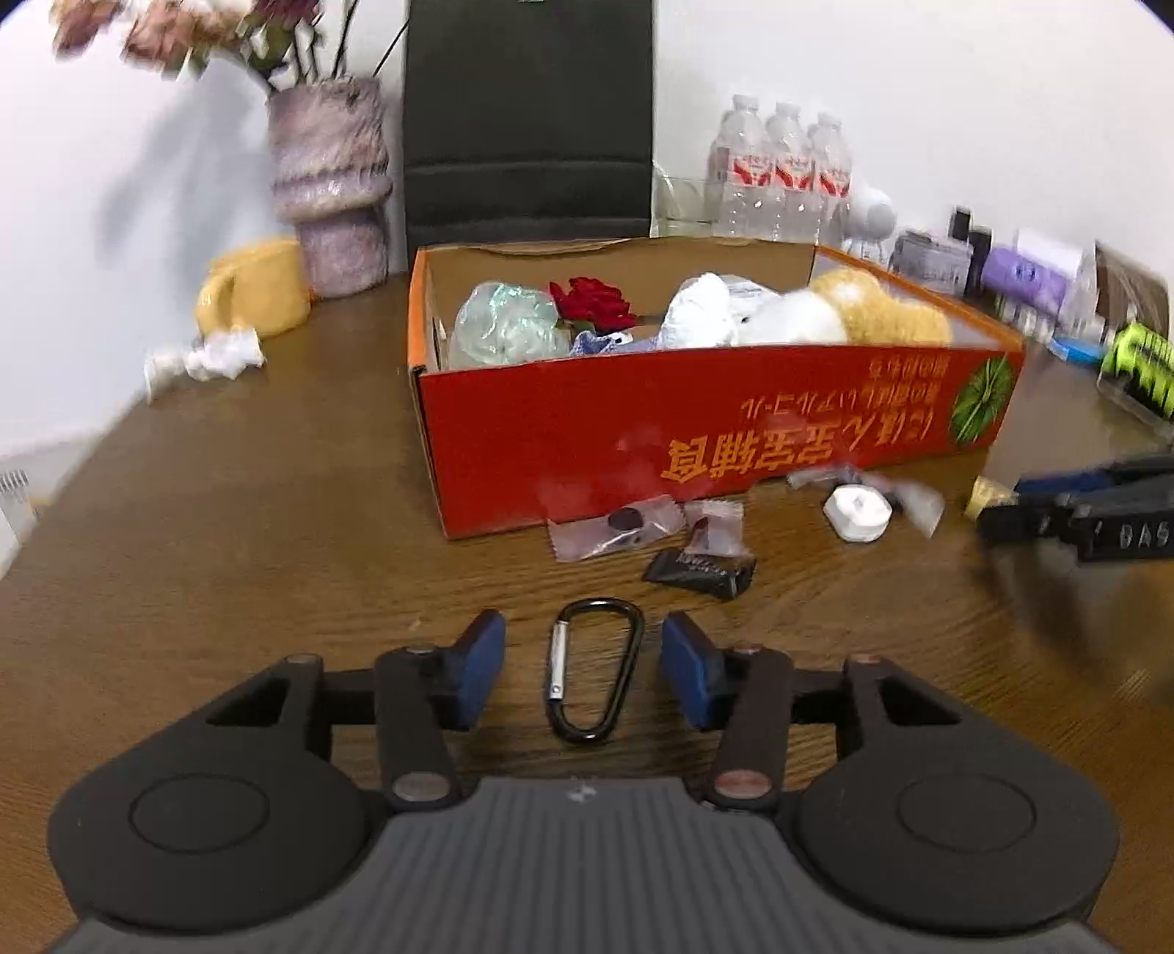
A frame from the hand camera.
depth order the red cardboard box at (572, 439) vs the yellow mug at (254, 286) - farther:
yellow mug
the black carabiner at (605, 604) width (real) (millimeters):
25
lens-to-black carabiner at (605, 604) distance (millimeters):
182
